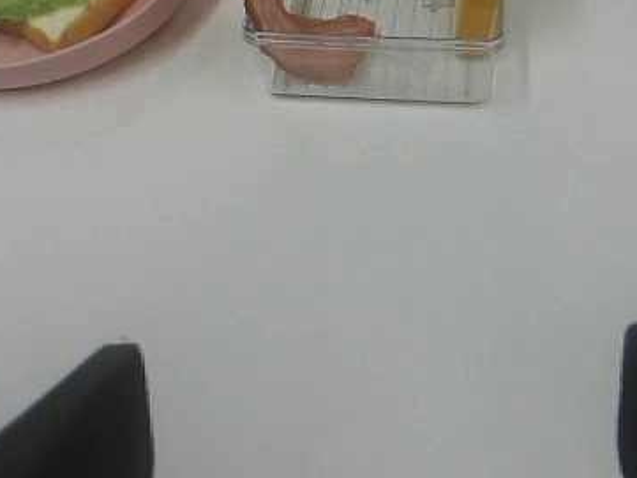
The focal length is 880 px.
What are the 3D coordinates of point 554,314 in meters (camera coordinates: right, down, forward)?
(0.104, 0.033, 0.387)

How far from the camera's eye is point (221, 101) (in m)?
0.480

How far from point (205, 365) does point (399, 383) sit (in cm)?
8.4

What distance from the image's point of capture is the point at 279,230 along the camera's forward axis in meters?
0.428

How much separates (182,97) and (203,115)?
19mm

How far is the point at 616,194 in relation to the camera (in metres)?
0.420

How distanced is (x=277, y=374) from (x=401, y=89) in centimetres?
16.9

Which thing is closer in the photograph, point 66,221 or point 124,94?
point 66,221

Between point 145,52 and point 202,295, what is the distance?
0.171 m

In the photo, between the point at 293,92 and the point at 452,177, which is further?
the point at 293,92

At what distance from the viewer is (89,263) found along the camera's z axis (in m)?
0.427

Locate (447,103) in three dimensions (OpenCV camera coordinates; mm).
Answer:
(69, -73, 464)

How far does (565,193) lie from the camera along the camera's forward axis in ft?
1.390

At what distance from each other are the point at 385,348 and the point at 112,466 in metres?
0.285

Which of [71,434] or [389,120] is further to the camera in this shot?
[389,120]

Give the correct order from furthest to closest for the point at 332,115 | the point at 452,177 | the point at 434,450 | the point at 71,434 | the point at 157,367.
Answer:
the point at 332,115 → the point at 452,177 → the point at 157,367 → the point at 434,450 → the point at 71,434

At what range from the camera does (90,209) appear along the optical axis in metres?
0.445

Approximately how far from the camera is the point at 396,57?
44.5cm

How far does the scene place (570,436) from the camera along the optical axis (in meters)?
0.356

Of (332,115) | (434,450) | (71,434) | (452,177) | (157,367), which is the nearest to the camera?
(71,434)

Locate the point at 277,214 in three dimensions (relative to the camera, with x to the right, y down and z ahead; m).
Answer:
(-0.020, -0.012, 0.433)

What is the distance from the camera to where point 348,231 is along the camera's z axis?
1.388 feet

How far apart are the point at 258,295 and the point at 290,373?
42 millimetres
